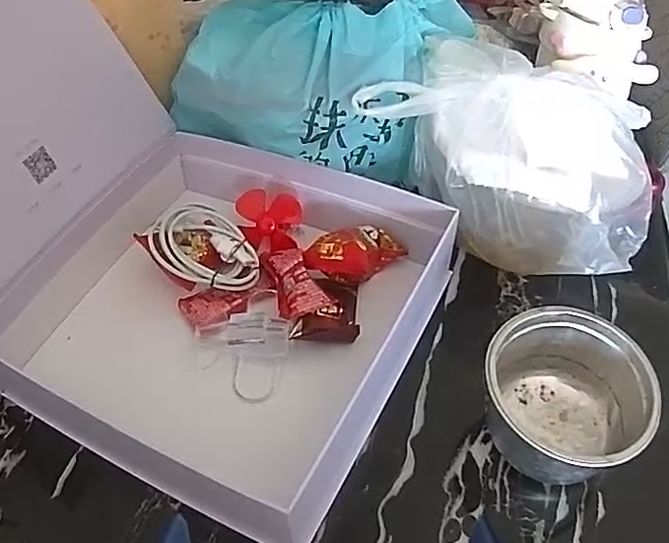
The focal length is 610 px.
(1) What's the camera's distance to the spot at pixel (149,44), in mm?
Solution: Approx. 437 mm.
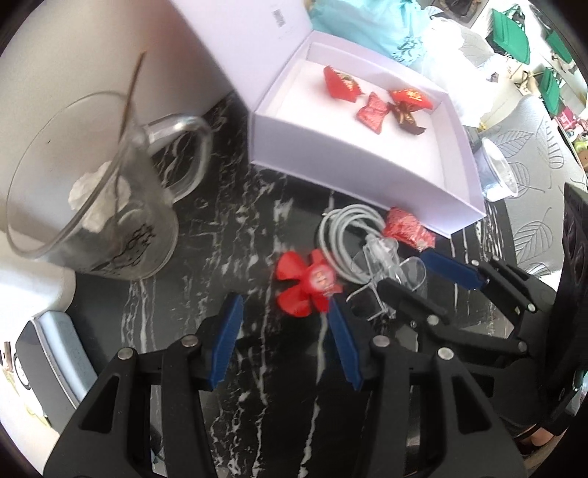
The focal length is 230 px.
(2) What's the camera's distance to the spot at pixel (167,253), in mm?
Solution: Approx. 145 mm.
